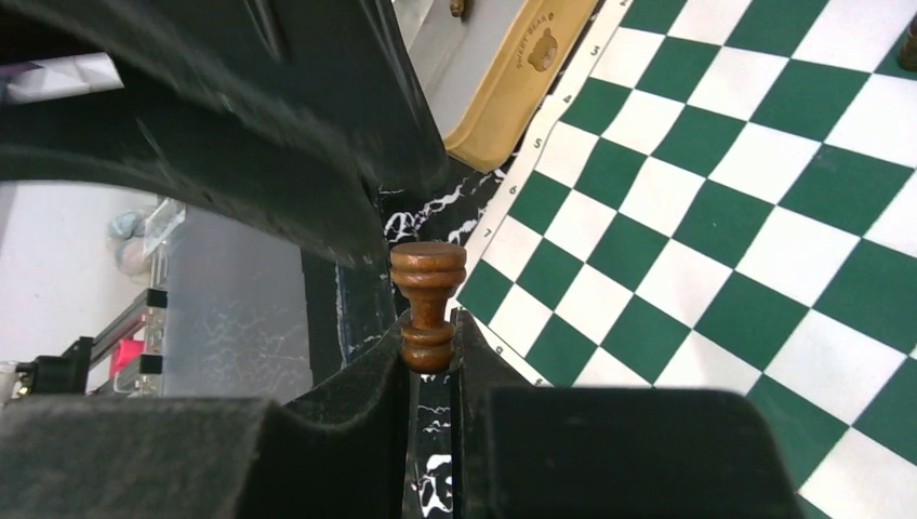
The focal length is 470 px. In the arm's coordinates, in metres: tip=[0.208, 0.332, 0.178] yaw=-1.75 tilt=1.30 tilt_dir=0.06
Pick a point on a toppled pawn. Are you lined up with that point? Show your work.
Toppled pawn: pixel (428, 262)
Spot straight below the gripper: (621, 366)
Error right in the picture ≈ 0.039 m (measured parallel to the ground, though from here the point appears left of the landing spot)
Error up in the picture ≈ -0.001 m
Picture right, in the arm's axes = (cos(yaw), sin(yaw)) = (cos(-1.75), sin(-1.75)) = (-0.178, -0.984)
Picture up, in the arm's axes = (-sin(yaw), cos(yaw)) = (0.984, -0.178)
Move = error right × picture right + error up × picture up = 0.039 × (-0.178, -0.984) + (-0.001) × (0.984, -0.178) = (-0.008, -0.038) m
New position = tip + move = (0.208, 0.332) + (-0.008, -0.038) = (0.200, 0.294) m
Length of the move = √((-0.008)² + (-0.038)²) = 0.039 m
Lined up (within 0.02 m)? 0.039 ≥ 0.02, so no
